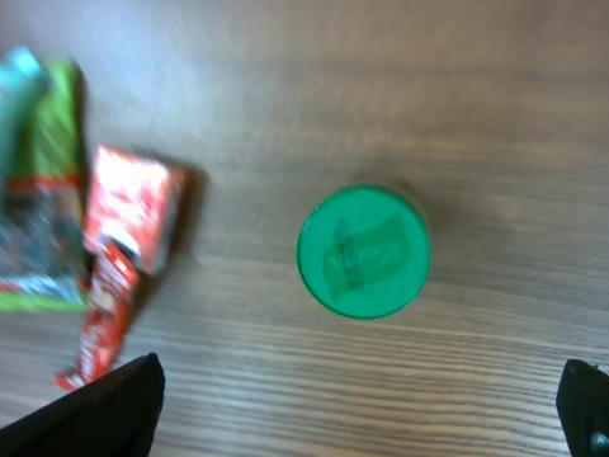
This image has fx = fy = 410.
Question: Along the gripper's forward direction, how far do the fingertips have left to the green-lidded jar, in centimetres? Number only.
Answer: 10.1

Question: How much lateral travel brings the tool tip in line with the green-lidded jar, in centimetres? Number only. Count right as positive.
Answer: +0.2

